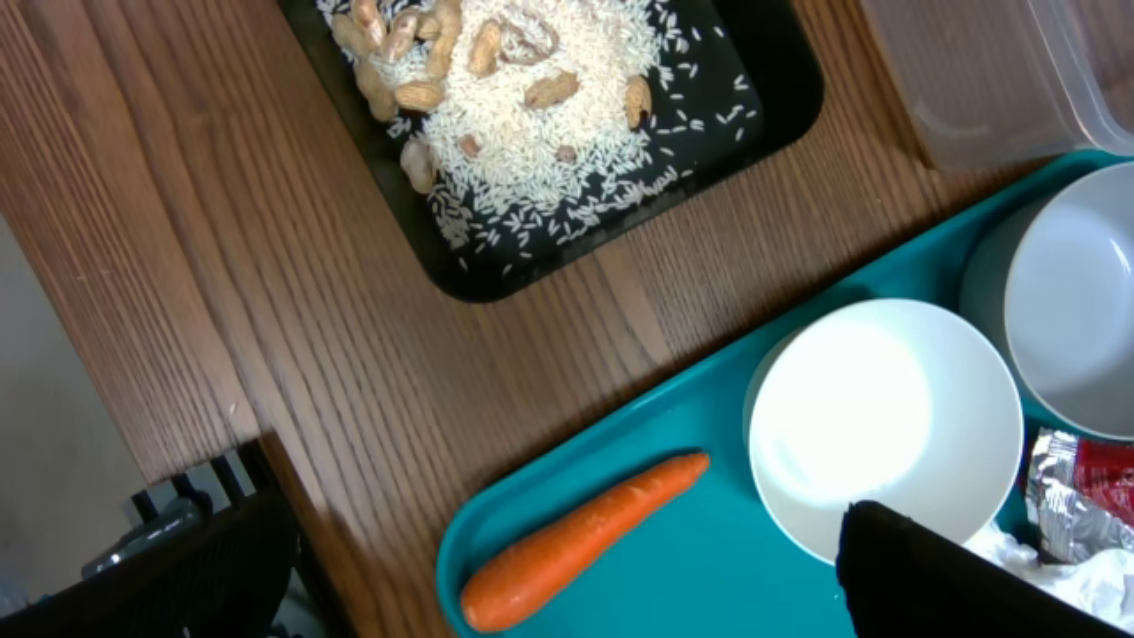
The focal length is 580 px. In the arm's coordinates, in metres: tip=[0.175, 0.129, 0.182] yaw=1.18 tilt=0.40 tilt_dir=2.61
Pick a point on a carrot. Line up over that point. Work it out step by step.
Carrot: at (528, 573)
Spot straight below the gripper: (544, 366)
Error right in the picture ~ -0.007 m
Error up in the picture ~ -0.091 m
Picture right, in the arm's axes = (cos(yaw), sin(yaw)) = (cos(1.18), sin(1.18)) = (0.381, 0.925)
Picture up, in the arm's axes = (-sin(yaw), cos(yaw)) = (-0.925, 0.381)
Move = error right * picture right + error up * picture up = -0.007 * (0.381, 0.925) + (-0.091) * (-0.925, 0.381) = (0.082, -0.041) m
Goal = tip + move = (0.175, 0.129) + (0.082, -0.041) = (0.257, 0.088) m
Length of the move = sqrt(0.082**2 + (-0.041)**2) = 0.092 m
Lined up before moving (within 0.02 m)? 0.092 >= 0.02, so no
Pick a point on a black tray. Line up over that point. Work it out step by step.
Black tray: at (762, 50)
Spot straight below the gripper: (544, 366)
Error right in the picture ~ 0.098 m
Error up in the picture ~ 0.148 m
Picture right, in the arm's axes = (cos(yaw), sin(yaw)) = (cos(1.18), sin(1.18)) = (0.381, 0.925)
Picture up, in the arm's axes = (-sin(yaw), cos(yaw)) = (-0.925, 0.381)
Move = error right * picture right + error up * picture up = 0.098 * (0.381, 0.925) + 0.148 * (-0.925, 0.381) = (-0.100, 0.147) m
Goal = tip + move = (0.175, 0.129) + (-0.100, 0.147) = (0.075, 0.276) m
Length of the move = sqrt((-0.100)**2 + 0.147**2) = 0.178 m
Lined up before moving (within 0.02 m)? 0.178 >= 0.02, so no
